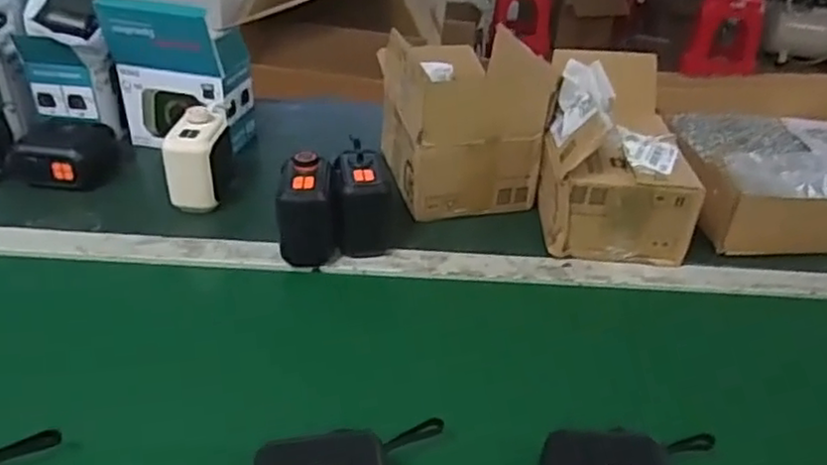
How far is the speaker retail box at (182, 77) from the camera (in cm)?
89.1
